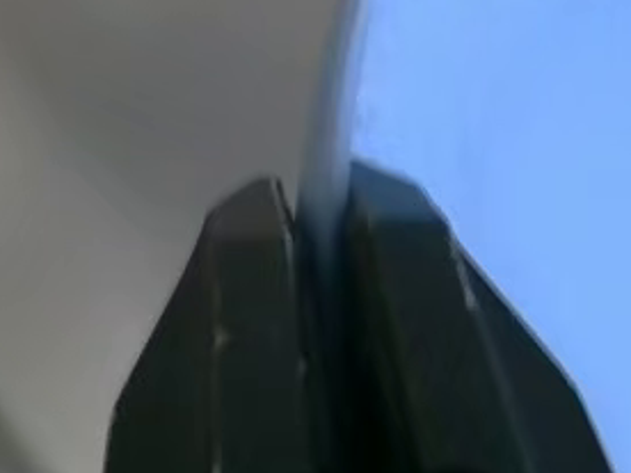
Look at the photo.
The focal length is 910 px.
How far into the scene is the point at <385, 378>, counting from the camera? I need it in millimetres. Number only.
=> 68
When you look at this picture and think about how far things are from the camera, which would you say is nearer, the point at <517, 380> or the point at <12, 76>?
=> point at <517, 380>
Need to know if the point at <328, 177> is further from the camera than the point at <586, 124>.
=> No
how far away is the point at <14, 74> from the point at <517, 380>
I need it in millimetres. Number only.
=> 117
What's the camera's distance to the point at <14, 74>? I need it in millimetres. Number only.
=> 156
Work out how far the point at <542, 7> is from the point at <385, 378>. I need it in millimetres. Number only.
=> 95
